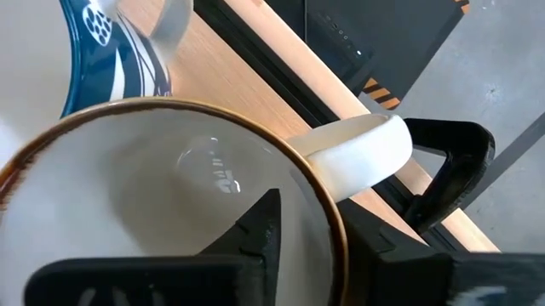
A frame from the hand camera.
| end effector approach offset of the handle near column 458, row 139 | 11 centimeters. |
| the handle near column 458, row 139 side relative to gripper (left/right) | Right. |
